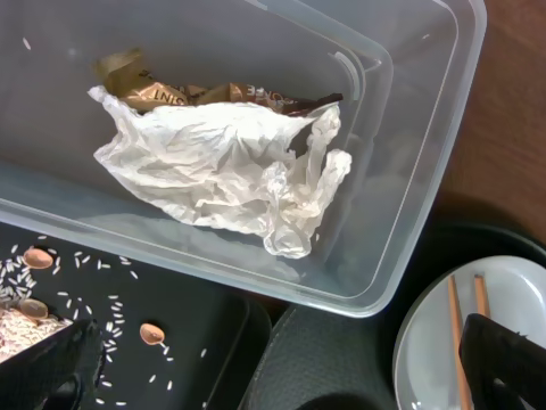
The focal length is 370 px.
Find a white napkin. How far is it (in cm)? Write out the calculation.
Location: (228, 160)
Edges: (103, 165), (341, 182)
Apparent span = √((341 - 103)² + (182 - 165)²) = 239 px
True span ≈ 15.9 cm
Depth = focal length · true span / apparent span = 370 · 15.9 / 239 = 24.6 cm
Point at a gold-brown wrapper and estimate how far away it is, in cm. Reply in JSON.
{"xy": [182, 92], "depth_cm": 22.6}
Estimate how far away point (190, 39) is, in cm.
26.0
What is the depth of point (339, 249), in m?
0.27
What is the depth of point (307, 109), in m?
0.25
